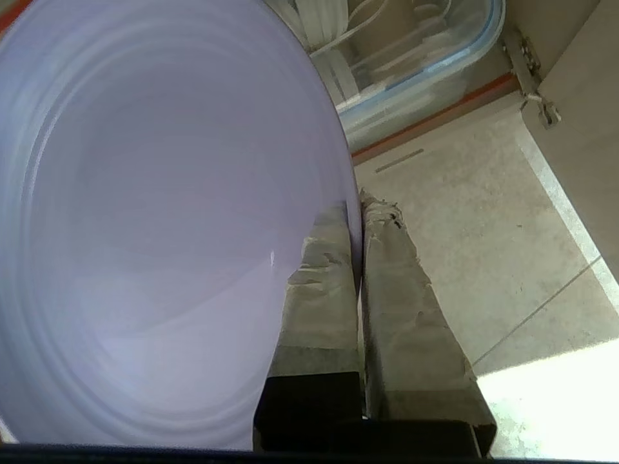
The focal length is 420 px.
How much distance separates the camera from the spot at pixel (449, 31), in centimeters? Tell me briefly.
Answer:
Around 34.6 centimeters.
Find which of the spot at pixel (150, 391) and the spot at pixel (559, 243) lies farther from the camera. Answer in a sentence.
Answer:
The spot at pixel (559, 243) is the more distant one.
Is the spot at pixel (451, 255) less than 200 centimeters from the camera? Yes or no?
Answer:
yes
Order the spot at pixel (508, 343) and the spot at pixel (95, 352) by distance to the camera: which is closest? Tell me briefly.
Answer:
The spot at pixel (95, 352), it seems.
